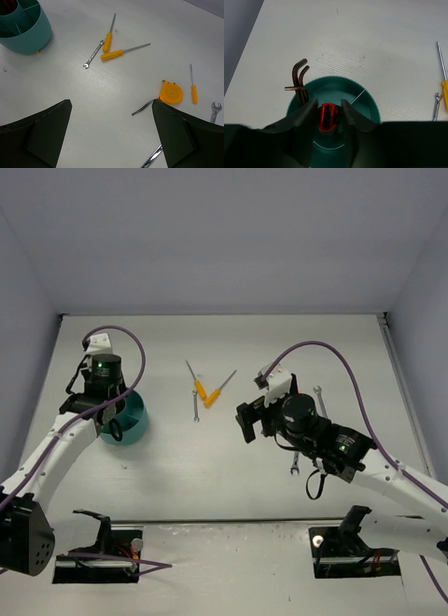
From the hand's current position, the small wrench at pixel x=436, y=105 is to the right.
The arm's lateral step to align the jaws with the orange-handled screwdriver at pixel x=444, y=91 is 9.4 in right.
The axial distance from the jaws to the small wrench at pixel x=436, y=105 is 2.8 in.
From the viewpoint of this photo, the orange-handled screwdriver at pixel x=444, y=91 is 11.3 in away.
